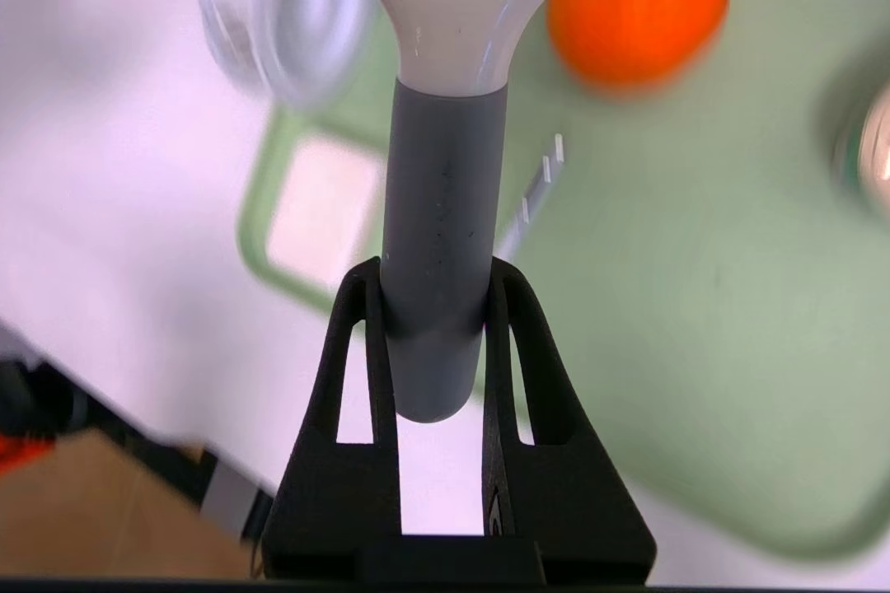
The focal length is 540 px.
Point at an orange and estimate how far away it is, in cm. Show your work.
Location: (626, 42)
Edges: (553, 44), (704, 44)
Size in pixels = 704 - 553 = 151 px
Real size ≈ 5.7 cm
Depth = focal length × real size / size in pixels = 540 × 5.7 / 151 = 20.4 cm
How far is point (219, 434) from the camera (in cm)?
39.0
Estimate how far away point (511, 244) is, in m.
0.305
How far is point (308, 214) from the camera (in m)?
0.354
